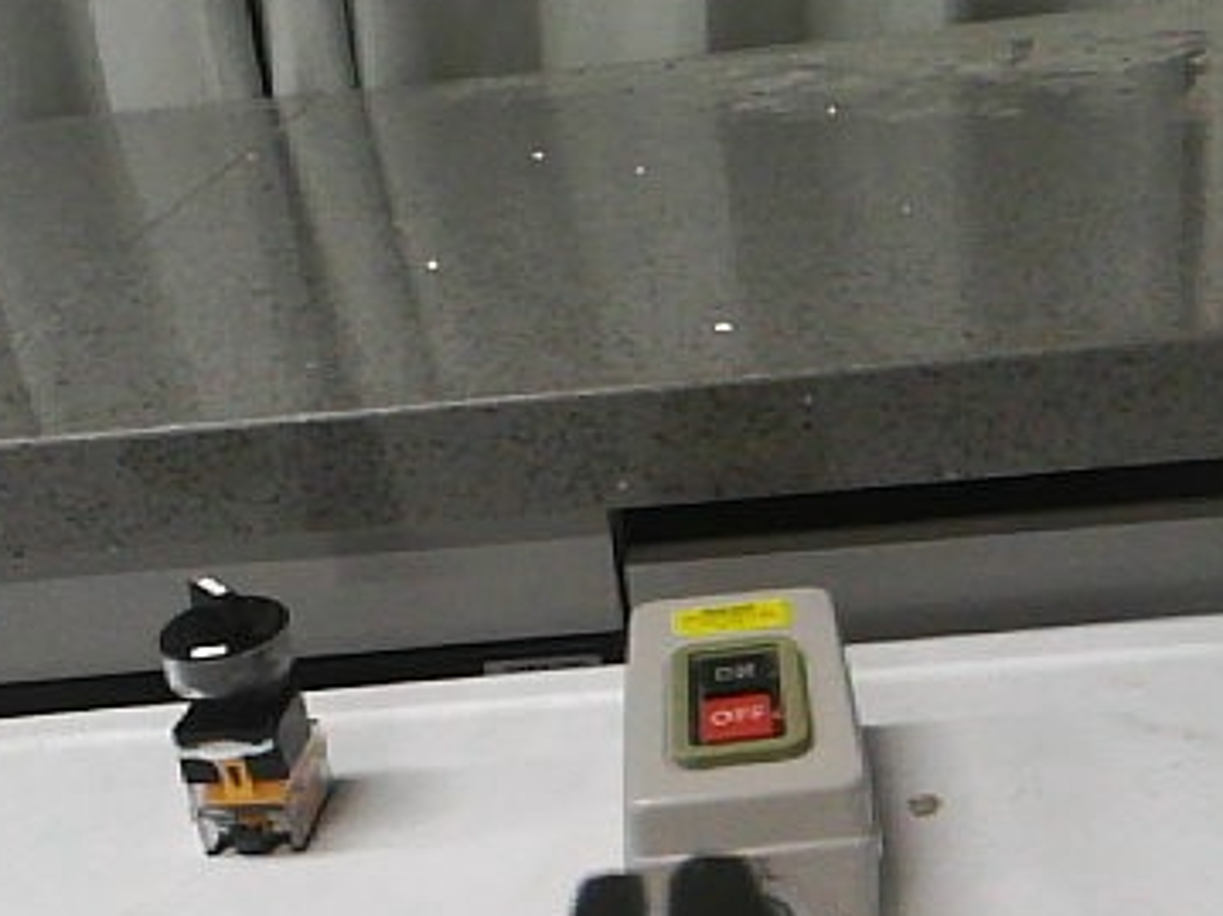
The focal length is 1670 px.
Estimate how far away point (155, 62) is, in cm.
108.8
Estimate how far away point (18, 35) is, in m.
1.11
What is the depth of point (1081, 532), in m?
0.53
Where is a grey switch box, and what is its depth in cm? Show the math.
Location: (747, 771)
Endpoints: (628, 777), (867, 769)
Apparent span = √((867 - 628)² + (777 - 769)²) = 239 px
True span ≈ 5.5 cm
Distance from the camera = focal length × true span / apparent span = 1670 × 5.5 / 239 = 38.4 cm
